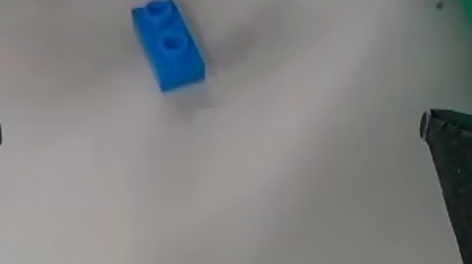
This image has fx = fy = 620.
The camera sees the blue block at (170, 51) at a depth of 207 mm.
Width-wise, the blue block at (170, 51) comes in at 16 mm.
